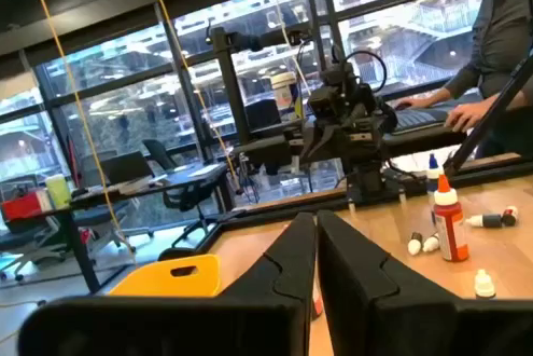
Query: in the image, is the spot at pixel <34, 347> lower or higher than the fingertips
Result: The spot at pixel <34, 347> is lower in the image.
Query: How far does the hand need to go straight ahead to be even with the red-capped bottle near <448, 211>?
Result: About 30.8 centimeters.
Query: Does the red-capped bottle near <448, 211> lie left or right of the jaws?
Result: Right, no doubt.
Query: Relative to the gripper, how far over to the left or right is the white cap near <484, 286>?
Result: Roughly 21.4 centimeters right for the white cap near <484, 286>.
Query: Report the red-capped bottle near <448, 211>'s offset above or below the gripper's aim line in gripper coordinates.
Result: The gripper's vertical error to the red-capped bottle near <448, 211>, expressed in its own frame, is 15.7 centimeters down.
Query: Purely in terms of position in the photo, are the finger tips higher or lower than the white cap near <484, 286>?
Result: In the photo, the finger tips appear higher than the white cap near <484, 286>.
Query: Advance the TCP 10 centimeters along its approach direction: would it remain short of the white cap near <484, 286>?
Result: yes
